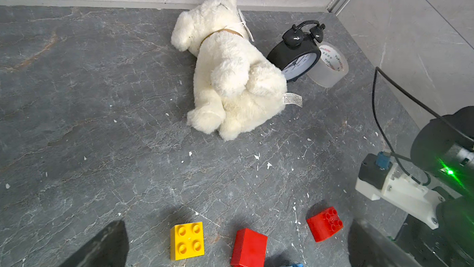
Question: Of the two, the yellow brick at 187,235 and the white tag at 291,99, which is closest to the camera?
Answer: The yellow brick.

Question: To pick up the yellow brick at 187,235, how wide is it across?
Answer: 0.035 m.

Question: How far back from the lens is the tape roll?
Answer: 0.514 m.

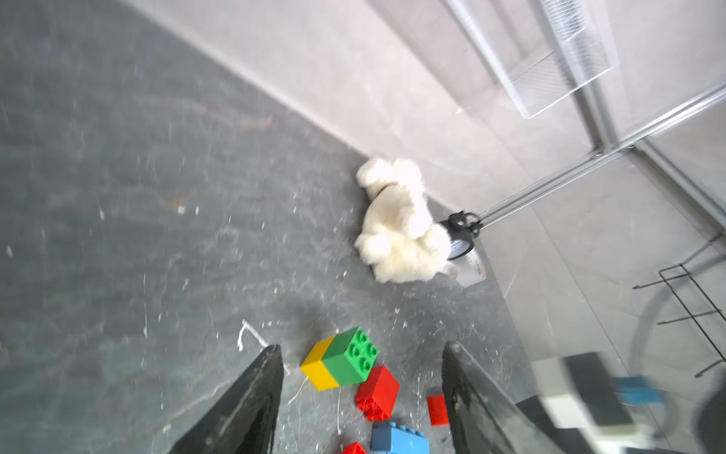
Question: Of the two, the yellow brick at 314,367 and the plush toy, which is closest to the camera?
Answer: The yellow brick.

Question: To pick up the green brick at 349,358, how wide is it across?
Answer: 0.048 m.

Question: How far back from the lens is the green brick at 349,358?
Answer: 0.232 m.

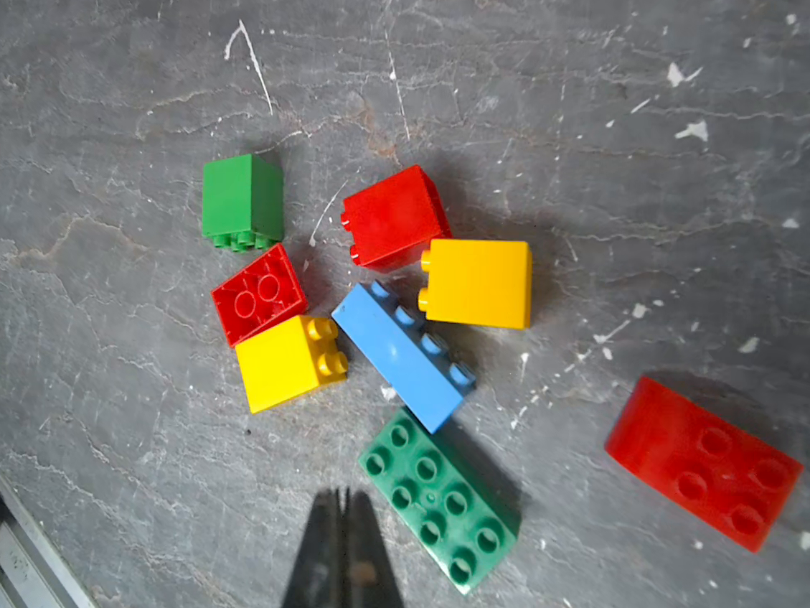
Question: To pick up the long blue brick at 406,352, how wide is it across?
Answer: 0.025 m.

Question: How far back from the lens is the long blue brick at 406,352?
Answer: 0.202 m.

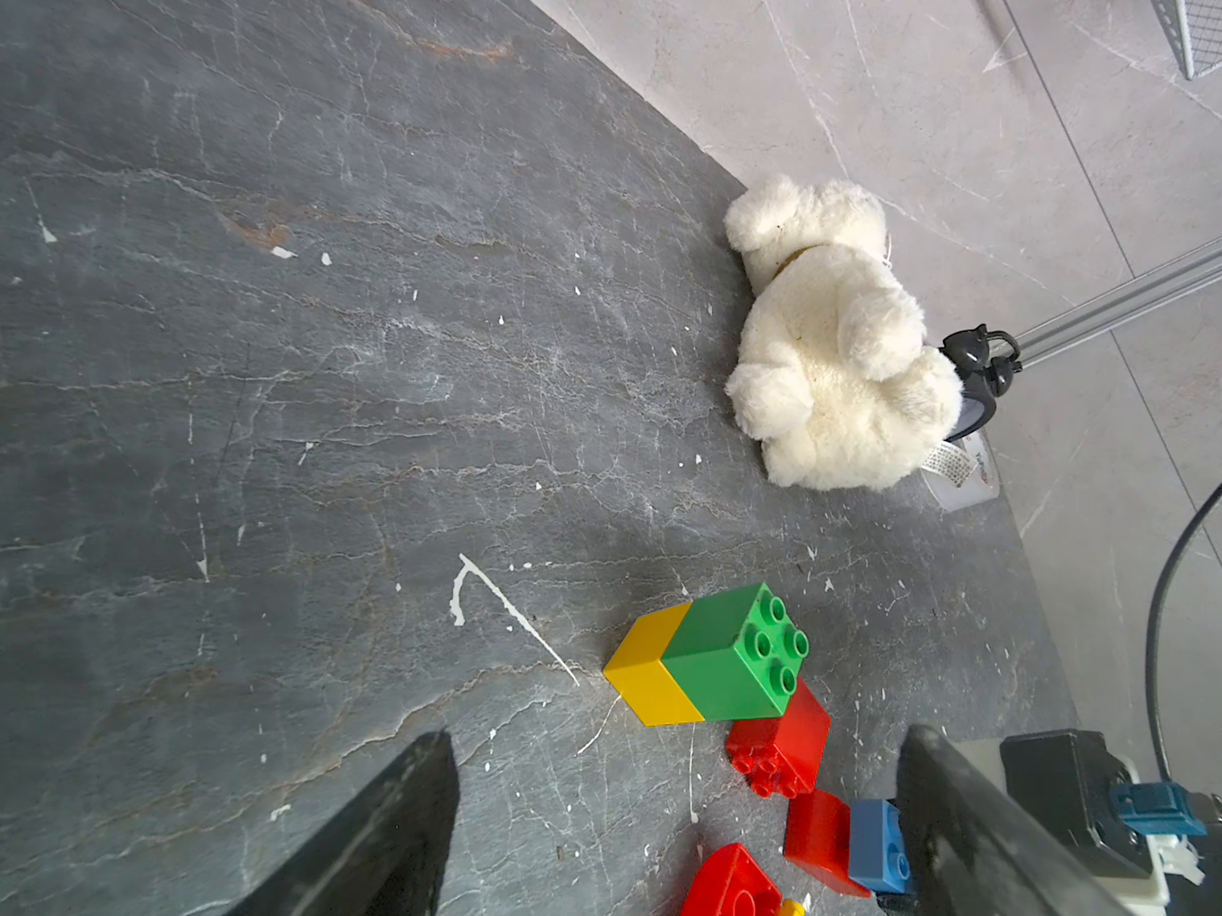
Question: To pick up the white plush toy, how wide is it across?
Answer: 0.105 m.

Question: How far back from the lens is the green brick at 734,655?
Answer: 0.187 m.

